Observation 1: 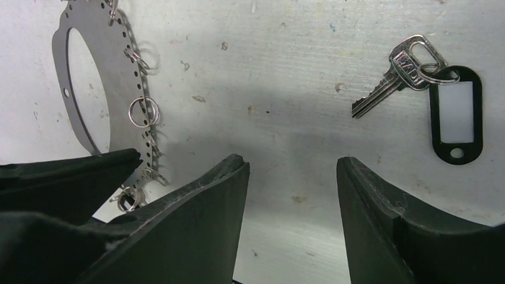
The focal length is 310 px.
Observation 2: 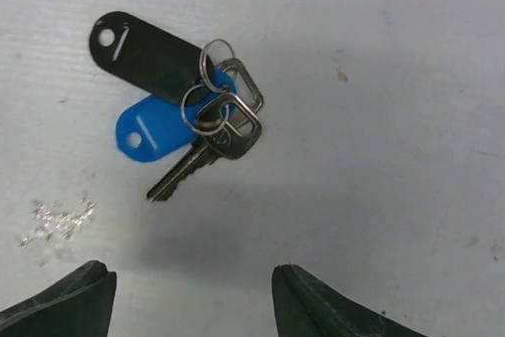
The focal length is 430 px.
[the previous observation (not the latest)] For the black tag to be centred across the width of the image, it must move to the left.
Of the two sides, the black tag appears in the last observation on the left.
